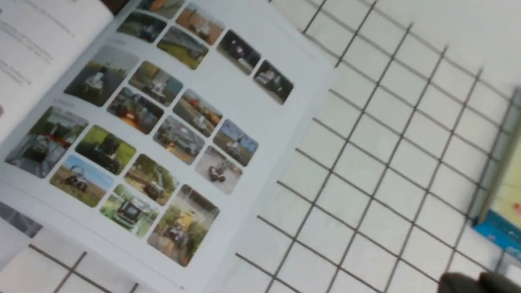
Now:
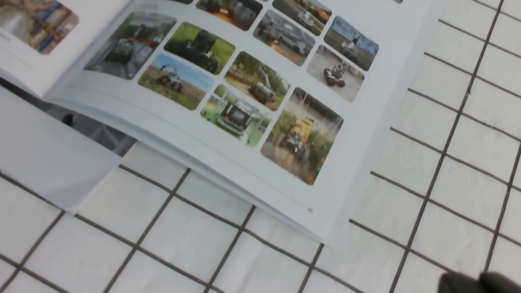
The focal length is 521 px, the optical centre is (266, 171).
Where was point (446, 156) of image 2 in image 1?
[296, 241]
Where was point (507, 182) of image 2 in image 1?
[337, 265]
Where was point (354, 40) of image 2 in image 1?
[238, 140]
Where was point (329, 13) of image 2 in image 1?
[220, 116]
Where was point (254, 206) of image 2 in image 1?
[137, 283]
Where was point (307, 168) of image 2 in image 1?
[184, 252]
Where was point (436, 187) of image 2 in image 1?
[283, 268]
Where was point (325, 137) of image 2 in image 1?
[202, 226]
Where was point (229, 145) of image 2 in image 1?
[120, 237]
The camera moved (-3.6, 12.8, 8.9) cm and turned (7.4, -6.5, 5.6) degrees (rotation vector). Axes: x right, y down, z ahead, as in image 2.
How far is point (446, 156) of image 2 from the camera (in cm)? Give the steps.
Same point in image 1: (296, 241)
Lens distortion: small
Without the rotation = (296, 241) rotated by (-7.4, 6.5, -5.6) degrees = (368, 306)
Disparity in y = 306 - 156 = 150 px
Pixels from centre = 306 - 171 = 135 px
Depth = (focal length * move down - pixels from centre * move ahead) / disparity = (521 * 12.8 - 135 * 8.9) / 150 = (6668.8 - 1201.5) / 150 = 5467.3 / 150 = 36.4 cm
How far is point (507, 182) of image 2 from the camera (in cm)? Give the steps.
Same point in image 1: (337, 265)
Lens distortion: small
Without the rotation = (337, 265) rotated by (-7.4, 6.5, -5.6) degrees = (415, 329)
Disparity in y = 329 - 182 = 147 px
Pixels from centre = 329 - 171 = 158 px
Depth = (focal length * move down - pixels from centre * move ahead) / disparity = (521 * 12.8 - 158 * 8.9) / 147 = (6668.8 - 1406.2) / 147 = 5262.6 / 147 = 35.8 cm
